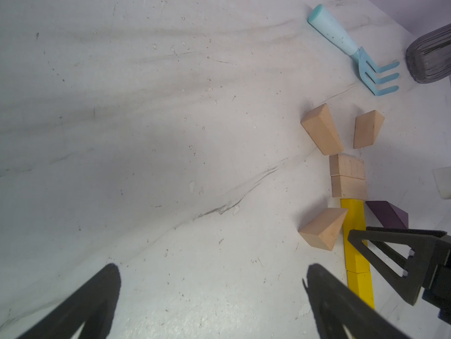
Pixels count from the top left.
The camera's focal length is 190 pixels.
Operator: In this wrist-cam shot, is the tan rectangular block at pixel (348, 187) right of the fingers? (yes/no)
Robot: yes
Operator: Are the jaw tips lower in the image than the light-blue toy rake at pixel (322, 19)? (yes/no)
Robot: Yes.
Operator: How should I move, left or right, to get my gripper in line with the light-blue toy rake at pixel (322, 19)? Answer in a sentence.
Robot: To grasp the light-blue toy rake at pixel (322, 19), the jaws have to slide right.
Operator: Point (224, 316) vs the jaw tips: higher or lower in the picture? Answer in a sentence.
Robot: In the picture, point (224, 316) appears lower than the jaw tips.
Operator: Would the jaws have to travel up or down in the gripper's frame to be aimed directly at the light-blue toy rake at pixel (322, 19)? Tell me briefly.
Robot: Move up.
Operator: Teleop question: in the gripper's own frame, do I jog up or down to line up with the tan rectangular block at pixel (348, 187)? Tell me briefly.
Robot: Go down.
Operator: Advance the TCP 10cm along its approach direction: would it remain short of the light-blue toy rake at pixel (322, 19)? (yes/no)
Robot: yes
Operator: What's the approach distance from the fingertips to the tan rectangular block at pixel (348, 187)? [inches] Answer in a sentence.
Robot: Projected onto the approach axis, the distance from the fingertips to the tan rectangular block at pixel (348, 187) comes to 6.6in.
